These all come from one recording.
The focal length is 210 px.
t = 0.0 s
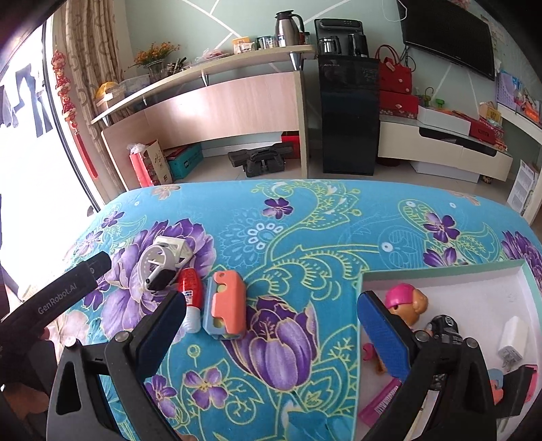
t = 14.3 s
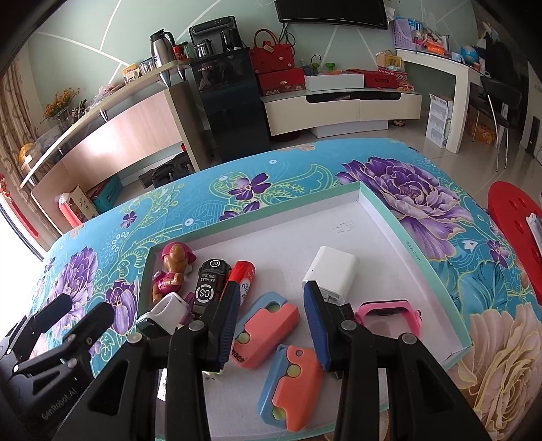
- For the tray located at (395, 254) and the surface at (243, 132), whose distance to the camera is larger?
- the surface at (243, 132)
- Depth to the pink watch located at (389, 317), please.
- 15.2 cm
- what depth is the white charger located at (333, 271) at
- 17.2 cm
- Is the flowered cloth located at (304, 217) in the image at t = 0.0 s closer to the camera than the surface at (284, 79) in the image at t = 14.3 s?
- yes
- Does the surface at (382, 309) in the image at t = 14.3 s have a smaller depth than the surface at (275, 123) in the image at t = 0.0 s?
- yes
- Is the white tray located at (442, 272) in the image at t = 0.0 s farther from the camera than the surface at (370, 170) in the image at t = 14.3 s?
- no
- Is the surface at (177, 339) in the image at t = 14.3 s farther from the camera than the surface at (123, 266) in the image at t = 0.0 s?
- no
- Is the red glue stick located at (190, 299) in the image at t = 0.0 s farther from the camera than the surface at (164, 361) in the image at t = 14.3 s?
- yes
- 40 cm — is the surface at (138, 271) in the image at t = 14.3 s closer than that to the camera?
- yes
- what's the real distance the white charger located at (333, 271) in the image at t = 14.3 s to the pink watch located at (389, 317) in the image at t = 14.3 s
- 6.9 cm
